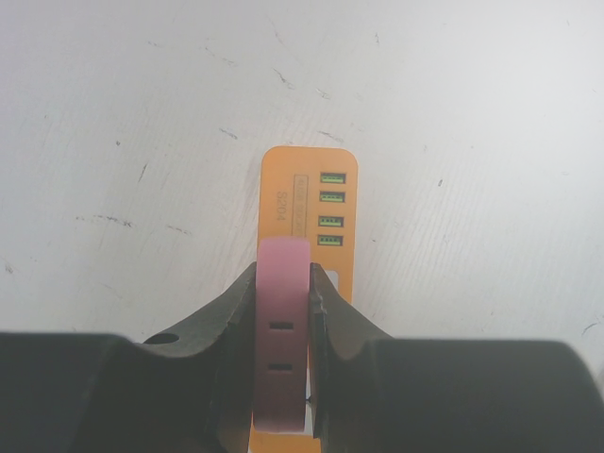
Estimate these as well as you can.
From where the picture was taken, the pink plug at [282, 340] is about 11.8 cm away.
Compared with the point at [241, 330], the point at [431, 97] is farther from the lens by 13.4 cm.
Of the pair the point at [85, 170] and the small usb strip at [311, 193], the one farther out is the point at [85, 170].
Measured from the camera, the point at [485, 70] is 21.6 cm away.
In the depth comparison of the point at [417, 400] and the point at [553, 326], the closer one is the point at [417, 400].
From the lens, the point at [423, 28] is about 21.6 cm away.
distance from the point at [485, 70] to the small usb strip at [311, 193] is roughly 13.3 cm
